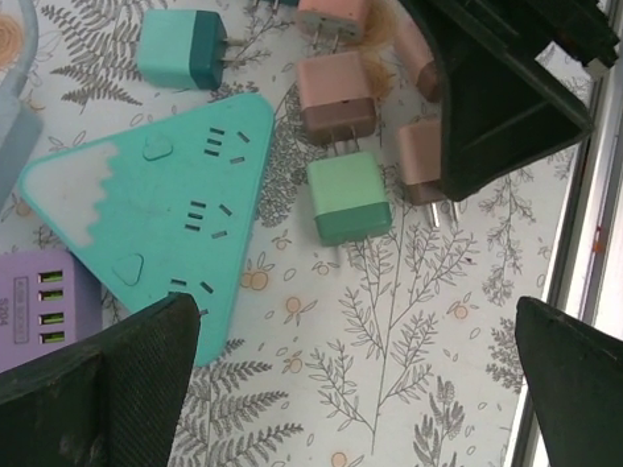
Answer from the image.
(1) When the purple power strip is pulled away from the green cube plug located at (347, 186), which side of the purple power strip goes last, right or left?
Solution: Right.
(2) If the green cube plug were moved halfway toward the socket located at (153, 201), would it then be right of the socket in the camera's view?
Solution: Yes.
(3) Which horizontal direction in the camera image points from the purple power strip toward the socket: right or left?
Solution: Right.
